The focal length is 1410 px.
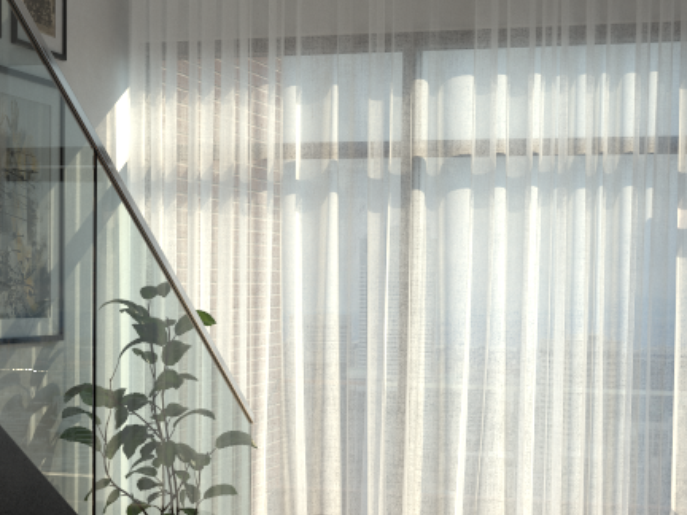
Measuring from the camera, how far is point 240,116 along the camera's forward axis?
5785mm

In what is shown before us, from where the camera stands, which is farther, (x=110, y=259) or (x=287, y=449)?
(x=287, y=449)

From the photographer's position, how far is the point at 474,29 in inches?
224

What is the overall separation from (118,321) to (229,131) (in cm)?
254

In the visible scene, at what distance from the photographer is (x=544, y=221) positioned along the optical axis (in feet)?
17.9

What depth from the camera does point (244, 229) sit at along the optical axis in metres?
5.76

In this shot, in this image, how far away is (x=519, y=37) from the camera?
5.48 metres

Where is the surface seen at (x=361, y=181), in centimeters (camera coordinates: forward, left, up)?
(577, -7, 30)

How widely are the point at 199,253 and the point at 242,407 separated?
5.97 ft

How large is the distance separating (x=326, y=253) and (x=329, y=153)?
1.34ft

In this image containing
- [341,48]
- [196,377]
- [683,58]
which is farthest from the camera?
[341,48]

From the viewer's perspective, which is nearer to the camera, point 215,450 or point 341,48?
point 215,450

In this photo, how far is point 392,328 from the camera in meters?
5.63

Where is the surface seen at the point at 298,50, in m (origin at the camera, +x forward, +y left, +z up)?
(5.71, 0.18, 0.82)

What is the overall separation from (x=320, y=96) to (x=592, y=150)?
1.11 m

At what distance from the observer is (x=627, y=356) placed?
5356mm

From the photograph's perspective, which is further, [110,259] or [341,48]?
[341,48]

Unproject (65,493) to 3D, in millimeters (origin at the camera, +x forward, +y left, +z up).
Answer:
(3107, 618, -525)

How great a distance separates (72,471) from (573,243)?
2.87 m

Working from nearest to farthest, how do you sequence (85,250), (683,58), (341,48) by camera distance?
(85,250), (683,58), (341,48)

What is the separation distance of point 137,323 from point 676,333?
2.54 m

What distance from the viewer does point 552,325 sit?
219 inches

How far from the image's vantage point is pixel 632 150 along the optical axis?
5.50 meters
